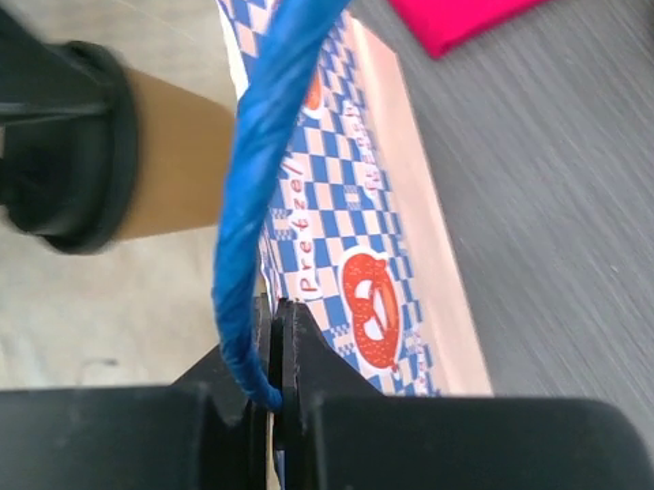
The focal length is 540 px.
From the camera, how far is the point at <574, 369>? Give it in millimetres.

The camera is separated from the point at <574, 369> by 427 mm.

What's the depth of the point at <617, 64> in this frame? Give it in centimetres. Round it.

The point at <617, 64> is at a depth of 46 cm.

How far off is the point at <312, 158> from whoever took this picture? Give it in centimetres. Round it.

The point at <312, 158> has a depth from the camera of 17 cm.

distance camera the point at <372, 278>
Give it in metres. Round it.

In camera coordinates, the point at <372, 278> has a depth of 0.19 m.

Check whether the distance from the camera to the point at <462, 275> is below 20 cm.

Nope.

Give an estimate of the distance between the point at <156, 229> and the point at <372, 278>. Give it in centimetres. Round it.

Between the point at <156, 229> and the point at <372, 278>, the distance is 10 cm.

